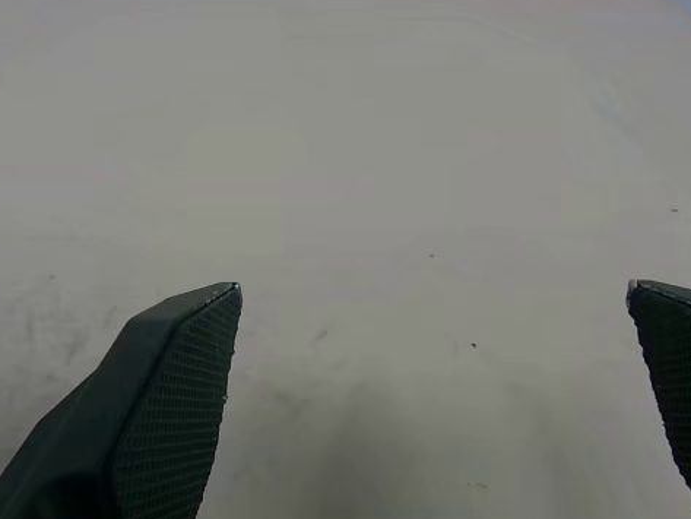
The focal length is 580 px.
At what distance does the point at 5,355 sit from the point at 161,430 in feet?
0.39

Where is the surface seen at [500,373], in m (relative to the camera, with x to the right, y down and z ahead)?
(0.045, 0.033, 0.166)

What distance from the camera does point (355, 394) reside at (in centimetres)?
15.9

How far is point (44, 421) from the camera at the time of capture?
0.214 ft

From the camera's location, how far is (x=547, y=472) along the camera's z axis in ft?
0.46

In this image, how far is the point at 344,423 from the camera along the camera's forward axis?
0.15 m

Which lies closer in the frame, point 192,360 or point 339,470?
point 192,360

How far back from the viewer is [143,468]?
0.07 meters

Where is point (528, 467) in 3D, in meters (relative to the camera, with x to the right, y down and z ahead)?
(0.045, 0.051, 0.141)

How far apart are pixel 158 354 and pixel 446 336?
11.8 centimetres

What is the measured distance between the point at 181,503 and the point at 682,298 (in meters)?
0.08

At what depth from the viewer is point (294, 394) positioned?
15.8cm

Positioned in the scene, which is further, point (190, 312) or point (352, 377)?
point (352, 377)

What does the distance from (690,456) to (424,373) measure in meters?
0.09

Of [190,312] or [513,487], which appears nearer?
[190,312]

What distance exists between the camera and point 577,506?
132 millimetres

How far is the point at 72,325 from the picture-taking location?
0.577 ft

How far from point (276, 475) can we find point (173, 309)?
7.0 cm

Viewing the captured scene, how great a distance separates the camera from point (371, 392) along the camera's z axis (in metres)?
0.16

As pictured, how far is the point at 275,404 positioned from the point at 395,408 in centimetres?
3.2

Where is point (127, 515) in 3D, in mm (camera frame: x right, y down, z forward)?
(-23, 27, 63)
